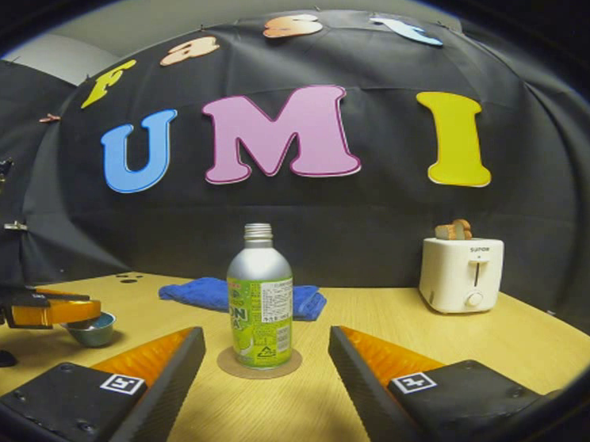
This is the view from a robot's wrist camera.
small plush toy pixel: No small plush toy visible
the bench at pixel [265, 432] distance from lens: 5 inches
